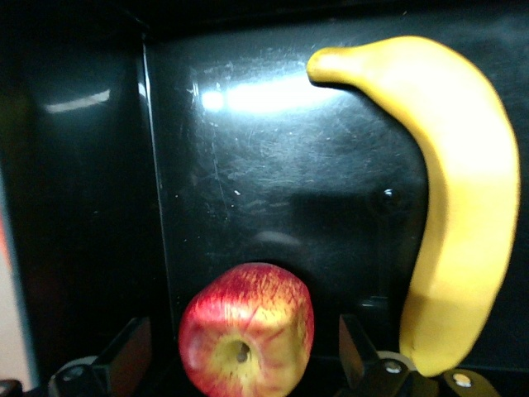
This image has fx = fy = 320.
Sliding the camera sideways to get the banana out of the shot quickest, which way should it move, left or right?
left

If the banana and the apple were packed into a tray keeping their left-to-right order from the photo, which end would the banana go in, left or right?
right

